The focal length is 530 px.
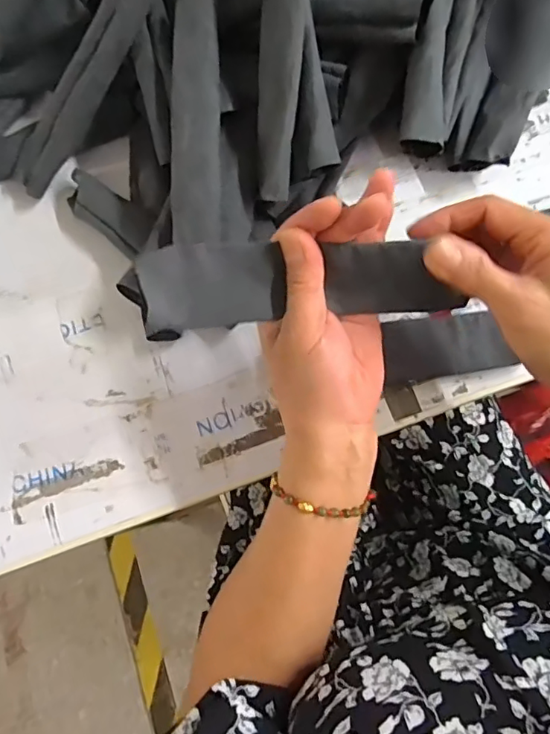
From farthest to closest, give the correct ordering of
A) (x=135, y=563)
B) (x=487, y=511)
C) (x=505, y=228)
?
(x=135, y=563), (x=487, y=511), (x=505, y=228)

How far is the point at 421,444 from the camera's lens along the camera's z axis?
1.748ft

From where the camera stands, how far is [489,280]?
269 millimetres

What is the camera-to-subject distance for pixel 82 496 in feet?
1.32

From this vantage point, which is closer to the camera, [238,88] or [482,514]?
[238,88]

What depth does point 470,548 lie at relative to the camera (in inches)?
17.20

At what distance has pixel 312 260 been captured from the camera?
28.5 centimetres

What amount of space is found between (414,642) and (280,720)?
9.3cm

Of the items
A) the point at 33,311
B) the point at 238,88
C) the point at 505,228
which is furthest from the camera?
the point at 33,311

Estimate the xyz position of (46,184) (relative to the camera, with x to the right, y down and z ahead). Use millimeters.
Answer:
(-190, -153, 450)

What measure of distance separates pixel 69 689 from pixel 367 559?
936 millimetres

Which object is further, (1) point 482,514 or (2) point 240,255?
(1) point 482,514

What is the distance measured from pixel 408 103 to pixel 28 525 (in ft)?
1.31

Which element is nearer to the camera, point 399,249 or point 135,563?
point 399,249

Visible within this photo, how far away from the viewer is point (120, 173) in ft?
1.51

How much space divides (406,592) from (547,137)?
0.39m

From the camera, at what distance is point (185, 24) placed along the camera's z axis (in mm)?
372

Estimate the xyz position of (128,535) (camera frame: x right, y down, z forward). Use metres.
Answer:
(-0.306, 0.354, 1.148)

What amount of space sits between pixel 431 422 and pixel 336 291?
27.4 centimetres

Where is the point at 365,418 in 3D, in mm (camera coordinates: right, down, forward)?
(55, 31, 316)

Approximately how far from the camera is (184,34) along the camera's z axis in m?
0.37

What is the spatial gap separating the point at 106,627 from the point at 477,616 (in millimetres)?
1028

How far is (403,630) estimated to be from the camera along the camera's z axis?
1.048ft
